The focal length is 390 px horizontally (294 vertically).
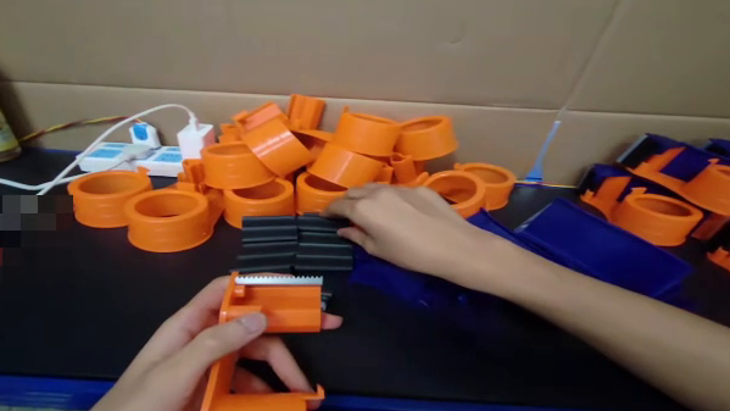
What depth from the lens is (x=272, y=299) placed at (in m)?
0.246

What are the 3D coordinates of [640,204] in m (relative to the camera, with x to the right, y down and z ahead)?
(0.324, -0.004, 0.486)

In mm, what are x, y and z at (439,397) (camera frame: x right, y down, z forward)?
(51, 178, 287)

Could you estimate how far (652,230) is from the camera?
470mm

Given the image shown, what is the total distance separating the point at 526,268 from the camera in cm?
27.1

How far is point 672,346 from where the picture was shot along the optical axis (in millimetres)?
243

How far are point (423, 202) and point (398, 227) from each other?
3.2 centimetres

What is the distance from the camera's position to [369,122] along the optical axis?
43.4cm

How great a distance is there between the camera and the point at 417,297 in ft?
1.071

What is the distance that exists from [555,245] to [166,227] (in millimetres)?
361

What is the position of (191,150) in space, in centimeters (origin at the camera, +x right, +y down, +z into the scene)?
(-20.7, -8.7, 44.6)

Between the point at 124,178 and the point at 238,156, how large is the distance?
4.81 inches

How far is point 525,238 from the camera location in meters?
0.389

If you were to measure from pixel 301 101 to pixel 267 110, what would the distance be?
0.046 m

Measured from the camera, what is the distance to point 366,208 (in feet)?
0.978

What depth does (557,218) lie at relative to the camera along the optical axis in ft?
1.229
